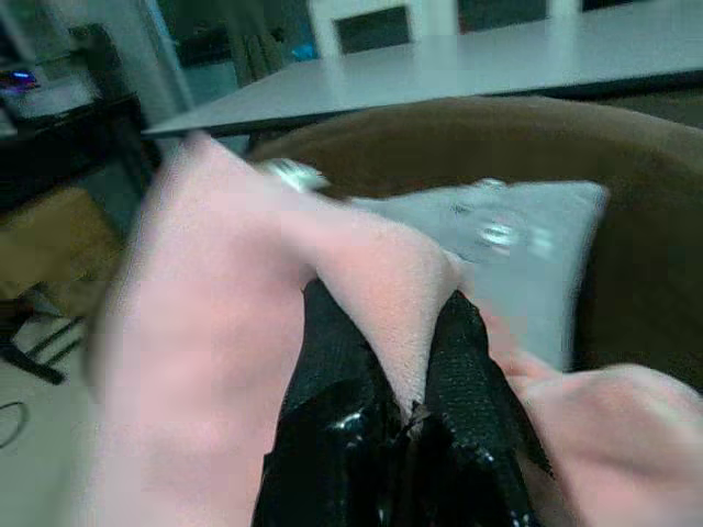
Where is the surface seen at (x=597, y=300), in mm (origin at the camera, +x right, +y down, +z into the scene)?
(250, 42, 459)

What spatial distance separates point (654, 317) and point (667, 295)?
0.077 feet

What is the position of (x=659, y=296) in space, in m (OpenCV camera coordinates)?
(0.275, 0.033, 0.402)

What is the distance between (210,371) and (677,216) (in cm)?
44.7

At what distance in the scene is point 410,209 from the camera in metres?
0.49

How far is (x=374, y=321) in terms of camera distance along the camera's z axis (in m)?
0.07

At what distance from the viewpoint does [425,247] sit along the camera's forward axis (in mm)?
75

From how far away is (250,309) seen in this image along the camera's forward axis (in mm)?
107

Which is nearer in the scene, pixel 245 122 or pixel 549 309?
pixel 549 309

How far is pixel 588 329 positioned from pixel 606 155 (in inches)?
7.29

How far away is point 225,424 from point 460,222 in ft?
1.24

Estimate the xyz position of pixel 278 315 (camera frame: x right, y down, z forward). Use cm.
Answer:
(-1.7, 1.3, 10.2)

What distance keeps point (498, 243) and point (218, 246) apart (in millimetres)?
354

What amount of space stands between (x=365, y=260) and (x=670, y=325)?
42.5cm

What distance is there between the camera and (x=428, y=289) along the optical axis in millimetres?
69

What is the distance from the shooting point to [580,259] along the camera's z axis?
443 mm

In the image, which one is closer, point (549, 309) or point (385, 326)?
point (385, 326)

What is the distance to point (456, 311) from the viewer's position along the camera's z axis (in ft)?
0.23

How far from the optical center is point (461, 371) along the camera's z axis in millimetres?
61

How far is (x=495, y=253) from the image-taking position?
0.42 meters

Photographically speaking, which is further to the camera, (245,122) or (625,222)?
(245,122)

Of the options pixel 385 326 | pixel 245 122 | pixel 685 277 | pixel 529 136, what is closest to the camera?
pixel 385 326

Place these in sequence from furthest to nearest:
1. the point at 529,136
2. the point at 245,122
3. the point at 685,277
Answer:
1. the point at 245,122
2. the point at 529,136
3. the point at 685,277
